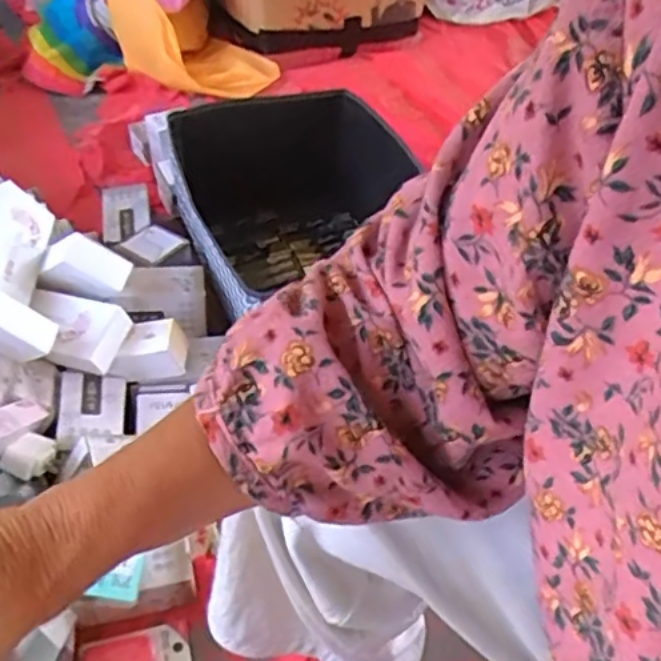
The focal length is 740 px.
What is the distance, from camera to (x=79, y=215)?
3.915ft

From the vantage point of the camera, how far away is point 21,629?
0.254 m

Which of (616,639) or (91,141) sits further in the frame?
(91,141)

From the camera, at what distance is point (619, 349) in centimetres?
25.2

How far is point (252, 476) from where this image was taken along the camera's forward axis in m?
0.306

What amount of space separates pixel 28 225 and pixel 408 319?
0.702 meters

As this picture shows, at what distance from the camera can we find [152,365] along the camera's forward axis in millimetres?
874

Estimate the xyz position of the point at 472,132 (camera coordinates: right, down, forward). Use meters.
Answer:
(0.060, -0.083, 0.308)

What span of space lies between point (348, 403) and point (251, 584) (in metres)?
0.333

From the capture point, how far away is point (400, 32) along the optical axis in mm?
1710

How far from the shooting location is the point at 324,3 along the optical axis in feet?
5.079

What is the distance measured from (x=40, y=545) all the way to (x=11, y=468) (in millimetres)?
522

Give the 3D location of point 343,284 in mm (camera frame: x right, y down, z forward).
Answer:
(6, -21, 338)

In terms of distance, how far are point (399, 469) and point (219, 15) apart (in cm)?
149.3

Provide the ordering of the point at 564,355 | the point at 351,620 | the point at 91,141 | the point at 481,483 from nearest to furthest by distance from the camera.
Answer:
the point at 564,355 → the point at 481,483 → the point at 351,620 → the point at 91,141

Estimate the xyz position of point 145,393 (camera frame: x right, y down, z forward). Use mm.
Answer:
(-216, 74, 872)

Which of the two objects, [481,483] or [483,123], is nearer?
[483,123]

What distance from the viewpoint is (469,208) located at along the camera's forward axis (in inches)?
11.31

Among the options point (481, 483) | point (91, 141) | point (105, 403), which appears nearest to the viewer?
point (481, 483)

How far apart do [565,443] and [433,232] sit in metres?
0.098

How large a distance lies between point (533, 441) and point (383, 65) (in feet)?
4.858

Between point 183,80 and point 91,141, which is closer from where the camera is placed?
point 91,141

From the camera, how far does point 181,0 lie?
1580mm
